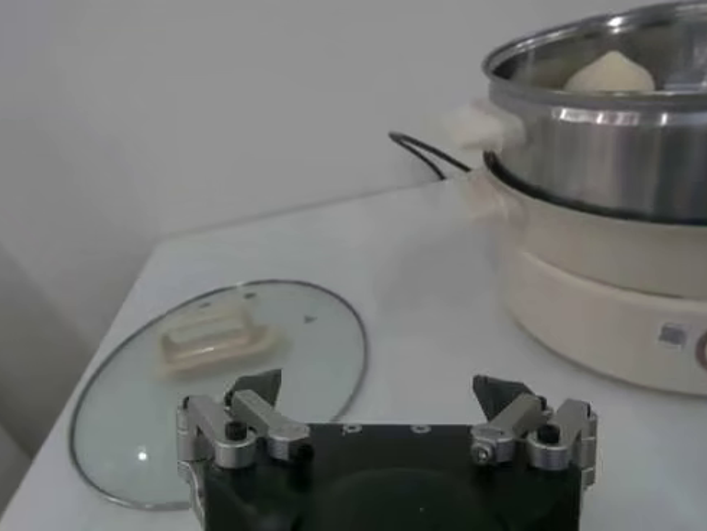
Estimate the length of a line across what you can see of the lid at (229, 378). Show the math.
Actual size ~ 27.8 cm
Endpoints: (76, 470), (350, 306)
Size in pixels = sqrt((350 - 76)**2 + (470 - 306)**2) = 319 px
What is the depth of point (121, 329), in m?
0.543
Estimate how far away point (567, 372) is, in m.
0.382
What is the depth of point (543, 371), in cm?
38.8
